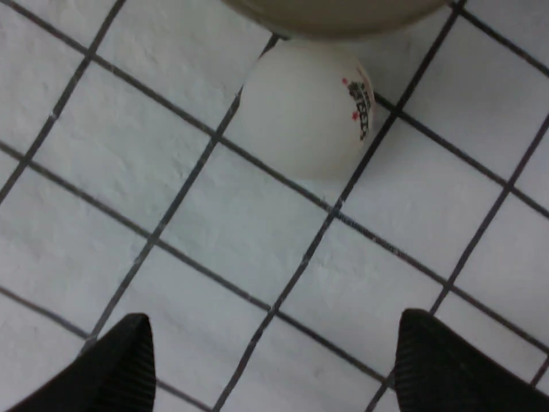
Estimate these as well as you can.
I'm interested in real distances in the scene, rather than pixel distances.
(1) Distance of the spot at pixel (425, 122) relative to the spot at pixel (478, 369)?
Solution: They're about 11.5 centimeters apart.
(2) does the spot at pixel (478, 369) sit further than 20 centimeters away from the lens
Yes or no?
Solution: No.
(3) Can you estimate how far the spot at pixel (52, 175) is from the spot at pixel (134, 75)?
Solution: ~4.3 centimeters
(4) Can you tell how far the spot at pixel (52, 175) is from the camera?
Solution: Around 17.1 centimeters.
(5) Quick one: depth of the spot at pixel (134, 75)?
Solution: It's 17.3 centimeters away.
